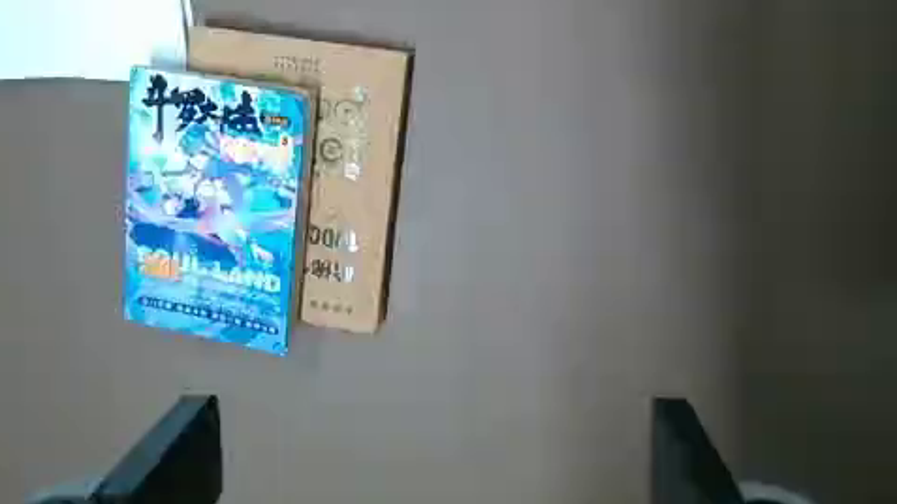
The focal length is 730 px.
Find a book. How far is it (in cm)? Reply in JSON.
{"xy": [213, 200], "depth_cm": 56.4}
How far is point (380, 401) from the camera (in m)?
0.627
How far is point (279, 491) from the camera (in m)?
0.655
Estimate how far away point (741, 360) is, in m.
0.590
